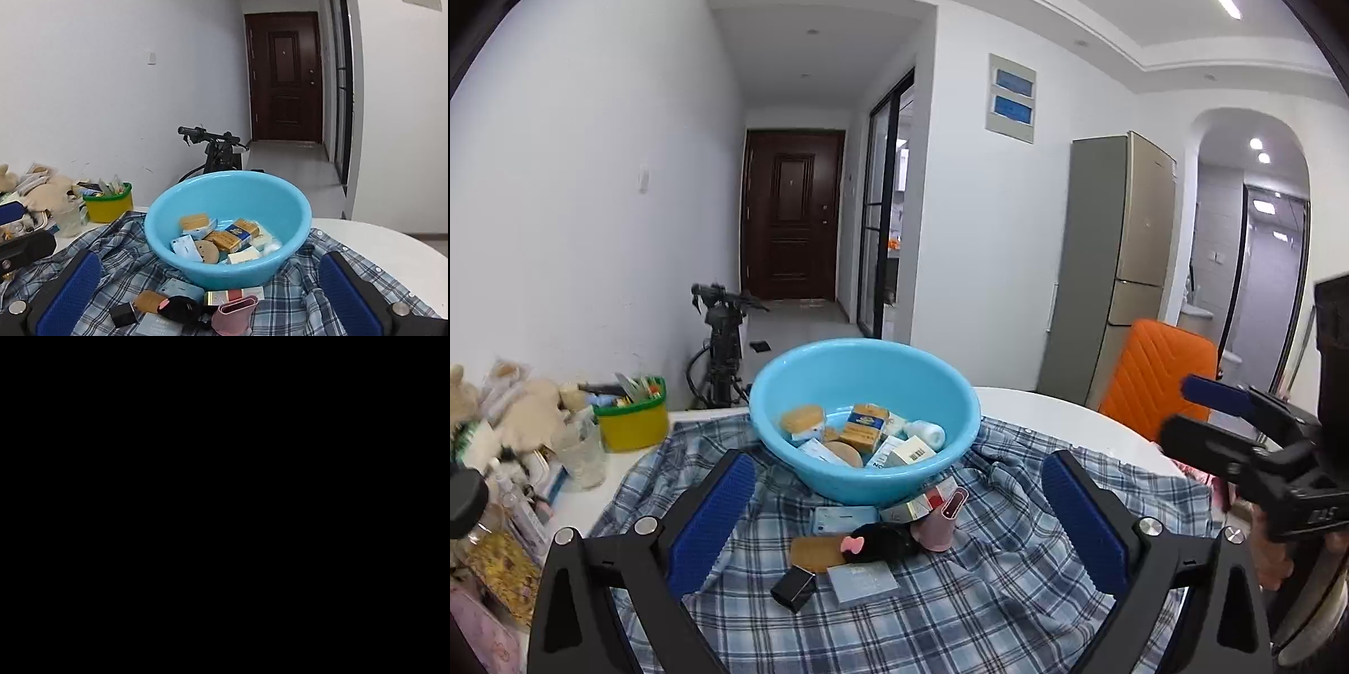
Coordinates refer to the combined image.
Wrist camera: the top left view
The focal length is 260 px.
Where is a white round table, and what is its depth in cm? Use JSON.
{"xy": [399, 258], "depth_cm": 40.8}
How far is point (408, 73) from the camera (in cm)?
104.7
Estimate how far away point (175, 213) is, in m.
0.511
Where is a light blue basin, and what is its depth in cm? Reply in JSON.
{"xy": [230, 186], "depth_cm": 55.5}
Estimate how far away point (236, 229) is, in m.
0.494
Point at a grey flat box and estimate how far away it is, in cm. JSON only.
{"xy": [158, 329], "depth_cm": 31.1}
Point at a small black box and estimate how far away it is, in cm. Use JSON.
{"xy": [123, 315], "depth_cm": 32.7}
